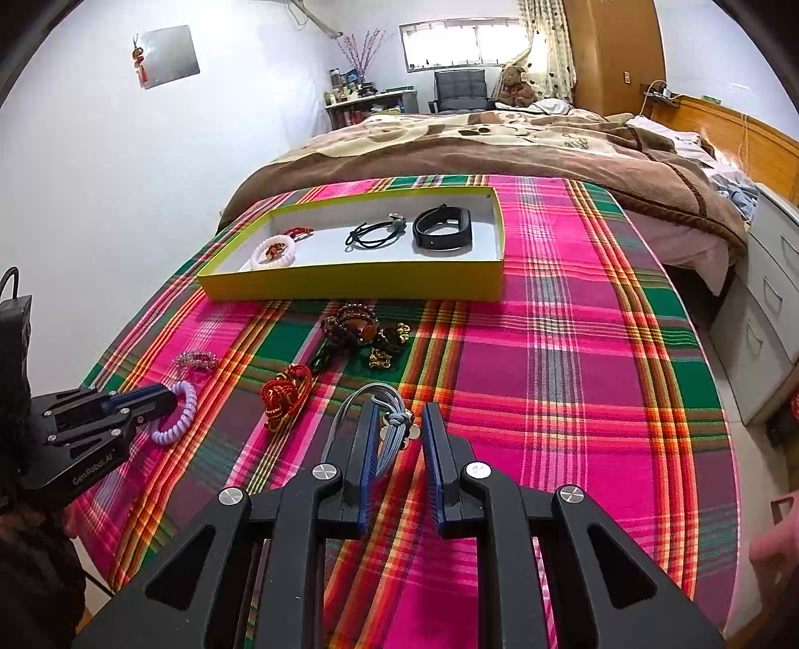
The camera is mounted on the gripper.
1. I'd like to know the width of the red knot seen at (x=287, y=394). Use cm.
around 2.5 centimeters
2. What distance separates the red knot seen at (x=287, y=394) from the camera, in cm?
around 16.6 centimeters
